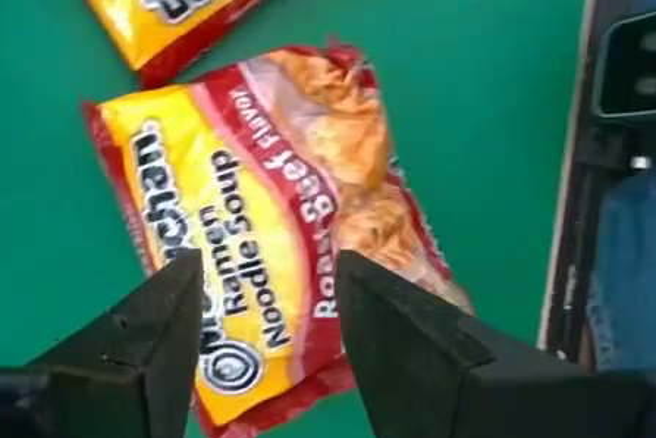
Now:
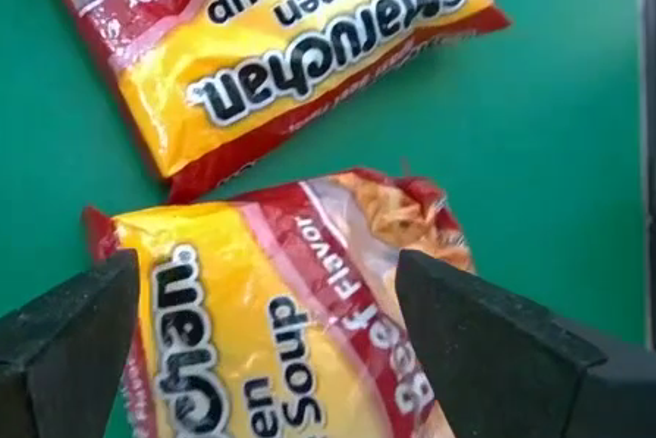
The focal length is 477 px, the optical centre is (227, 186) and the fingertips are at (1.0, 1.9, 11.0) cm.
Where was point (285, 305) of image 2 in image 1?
[222, 156]
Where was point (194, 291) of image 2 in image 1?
[159, 152]
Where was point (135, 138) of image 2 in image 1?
[109, 41]
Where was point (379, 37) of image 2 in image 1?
out of view
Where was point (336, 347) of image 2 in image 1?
[259, 181]
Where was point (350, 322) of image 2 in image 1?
[269, 164]
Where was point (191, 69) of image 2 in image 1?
out of view
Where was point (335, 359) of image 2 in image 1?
[259, 189]
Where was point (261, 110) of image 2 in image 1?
[204, 7]
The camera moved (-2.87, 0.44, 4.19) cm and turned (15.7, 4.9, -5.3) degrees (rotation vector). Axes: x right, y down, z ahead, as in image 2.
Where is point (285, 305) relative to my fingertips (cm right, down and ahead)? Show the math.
Match in image 1: (222, 156)
Lens distortion: small
With the camera's turn undone = (222, 156) rotated by (-15.7, -4.9, 5.3) degrees = (177, 286)
Disparity in x = 177 - 285 = -108 px
Pixels from centre = 177 - 227 = -50 px
Depth = (focal length * move right - pixels from centre * move ahead) / disparity = (477 * (-2.87) - (-50) * 4.19) / (-108) = (-1368.99 - (-209.5)) / (-108) = -1159.49 / (-108) = 10.7 cm
Right of the camera = (x - centre x) * depth / focal length = (285 - 227) * 10.7 / 477 = 1.3 cm
Down from the camera = (y - centre y) * depth / focal length = (305 - 186) * 10.7 / 477 = 2.7 cm
Offset = (right, down, depth) - fingertips = (1.3, 2.7, 10.7) - (1.0, 1.9, 11.0) = (0.3, 0.8, -0.3) cm
If I closed now, would that point be between the fingertips? yes
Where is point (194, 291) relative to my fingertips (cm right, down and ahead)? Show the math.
Match in image 1: (159, 152)
Lens distortion: small
With the camera's turn undone = (159, 152) rotated by (-15.7, -4.9, 5.3) degrees = (112, 276)
Disparity in x = 112 - 194 = -82 px
Pixels from centre = 112 - 227 = -115 px
Depth = (focal length * move right - pixels from centre * move ahead) / disparity = (477 * (-2.87) - (-115) * 4.19) / (-82) = (-1368.99 - (-481.85)) / (-82) = -887.14 / (-82) = 10.8 cm
Right of the camera = (x - centre x) * depth / focal length = (194 - 227) * 10.8 / 477 = -0.7 cm
Down from the camera = (y - centre y) * depth / focal length = (291 - 186) * 10.8 / 477 = 2.4 cm
Offset = (right, down, depth) - fingertips = (-0.7, 2.4, 10.8) - (1.0, 1.9, 11.0) = (-1.7, 0.5, -0.2) cm
If I closed now, would that point be between the fingertips? yes
